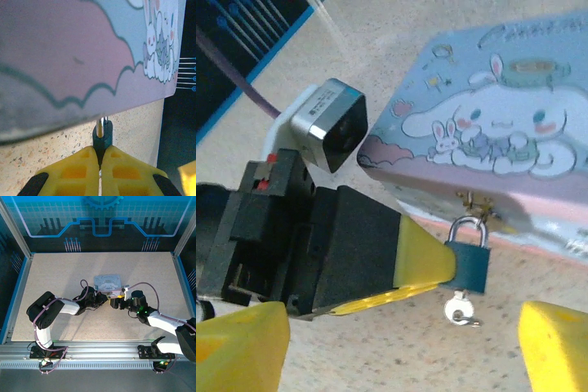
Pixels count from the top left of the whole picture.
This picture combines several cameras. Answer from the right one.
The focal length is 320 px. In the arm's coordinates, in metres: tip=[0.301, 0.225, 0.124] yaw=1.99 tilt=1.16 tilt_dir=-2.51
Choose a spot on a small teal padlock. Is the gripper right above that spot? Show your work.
Small teal padlock: pixel (471, 265)
Where the gripper would land: (494, 376)
Gap right in the image: about 0.007 m (measured in the arm's xy plane; from this camera angle, the point appears left of the landing spot)
Gap up in the image: about 0.044 m
Image right, in the arm's axes = (cos(yaw), sin(yaw)) = (cos(1.99), sin(1.99)) = (-0.407, 0.913)
Image up, in the arm's axes = (-sin(yaw), cos(yaw)) = (-0.913, -0.407)
Move = gap right * image right + gap up * image up = 0.007 * (-0.407, 0.913) + 0.044 * (-0.913, -0.407) = (-0.043, -0.012) m
New position = tip + move = (0.301, 0.225) + (-0.043, -0.012) = (0.258, 0.213) m
Length of the move = sqrt((-0.043)^2 + (-0.012)^2) = 0.045 m
Lined up (within 0.02 m)? 0.045 >= 0.02, so no
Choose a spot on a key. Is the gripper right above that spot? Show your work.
Key: pixel (460, 309)
Where the gripper would land: (494, 376)
Gap right in the image: about -0.002 m
Gap up in the image: about 0.024 m
Image right, in the arm's axes = (cos(yaw), sin(yaw)) = (cos(1.99), sin(1.99)) = (-0.407, 0.913)
Image up, in the arm's axes = (-sin(yaw), cos(yaw)) = (-0.913, -0.407)
Move = gap right * image right + gap up * image up = -0.002 * (-0.407, 0.913) + 0.024 * (-0.913, -0.407) = (-0.021, -0.012) m
New position = tip + move = (0.301, 0.225) + (-0.021, -0.012) = (0.280, 0.213) m
Length of the move = sqrt((-0.021)^2 + (-0.012)^2) = 0.024 m
Lined up (within 0.02 m)? 0.024 >= 0.02, so no
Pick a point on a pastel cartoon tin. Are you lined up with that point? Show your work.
Pastel cartoon tin: pixel (527, 123)
Where the gripper would land: (494, 376)
Gap right in the image: about 0.053 m
Gap up in the image: about 0.100 m
Image right, in the arm's axes = (cos(yaw), sin(yaw)) = (cos(1.99), sin(1.99)) = (-0.407, 0.913)
Image up, in the arm's axes = (-sin(yaw), cos(yaw)) = (-0.913, -0.407)
Move = gap right * image right + gap up * image up = 0.053 * (-0.407, 0.913) + 0.100 * (-0.913, -0.407) = (-0.113, 0.008) m
New position = tip + move = (0.301, 0.225) + (-0.113, 0.008) = (0.188, 0.233) m
Length of the move = sqrt((-0.113)^2 + 0.008^2) = 0.113 m
Lined up (within 0.02 m)? 0.113 >= 0.02, so no
